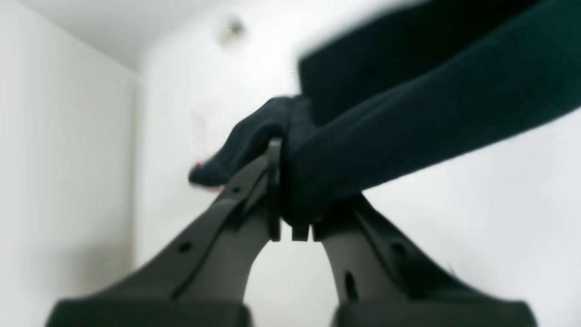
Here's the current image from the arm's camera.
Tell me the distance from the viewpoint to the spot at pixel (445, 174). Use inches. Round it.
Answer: Approximately 10 inches.
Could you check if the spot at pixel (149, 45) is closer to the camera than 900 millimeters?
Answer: Yes.
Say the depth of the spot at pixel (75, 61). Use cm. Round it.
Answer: It's 51 centimeters away.
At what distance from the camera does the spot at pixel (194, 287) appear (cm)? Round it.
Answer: Roughly 5 centimeters from the viewpoint.
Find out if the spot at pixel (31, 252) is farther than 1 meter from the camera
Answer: No.
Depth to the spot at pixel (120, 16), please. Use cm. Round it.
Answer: I'd say 52 centimeters.
